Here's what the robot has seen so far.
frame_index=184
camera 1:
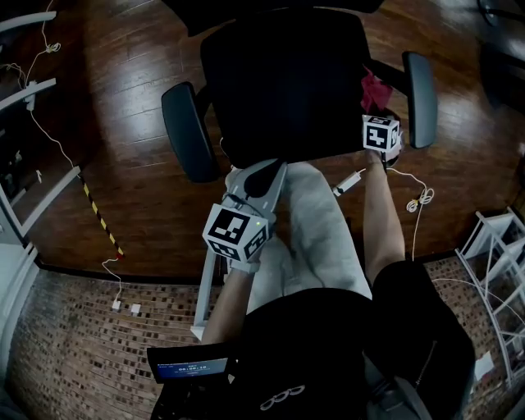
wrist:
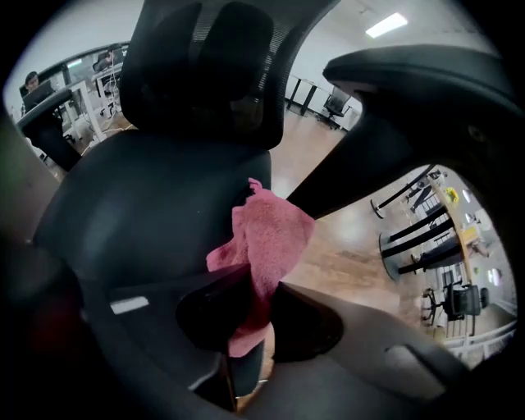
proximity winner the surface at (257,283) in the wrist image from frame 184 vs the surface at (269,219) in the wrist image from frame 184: the surface at (257,283) in the wrist image from frame 184
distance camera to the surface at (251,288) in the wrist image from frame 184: 95 millimeters
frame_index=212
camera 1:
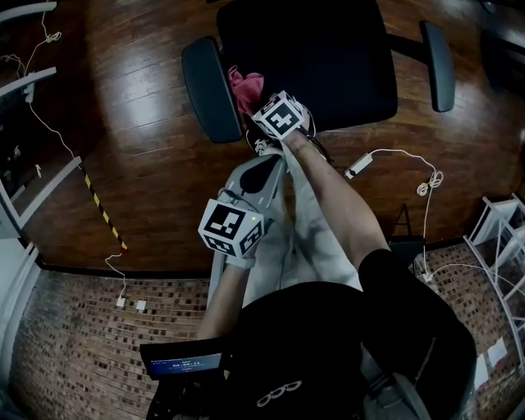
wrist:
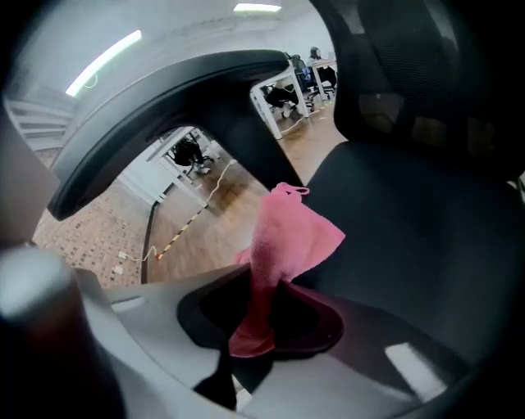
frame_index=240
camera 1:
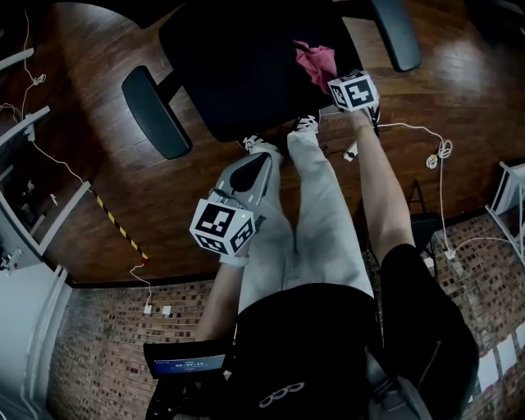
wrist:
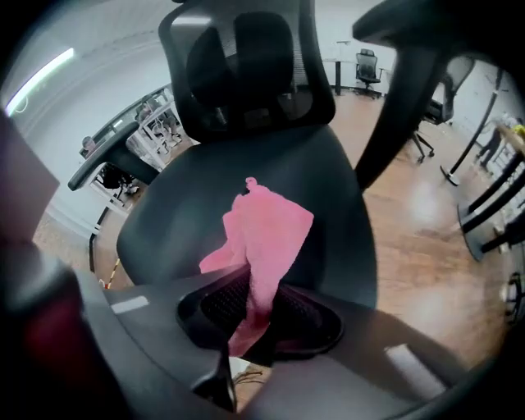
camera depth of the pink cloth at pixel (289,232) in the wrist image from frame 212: 100 millimeters
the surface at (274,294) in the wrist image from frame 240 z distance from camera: 91 millimeters
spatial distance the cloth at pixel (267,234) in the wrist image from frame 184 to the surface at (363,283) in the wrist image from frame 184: 994 millimeters
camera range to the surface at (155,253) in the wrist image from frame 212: 1228 millimeters
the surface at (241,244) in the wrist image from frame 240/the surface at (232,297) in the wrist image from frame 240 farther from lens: the surface at (241,244) in the wrist image from frame 240
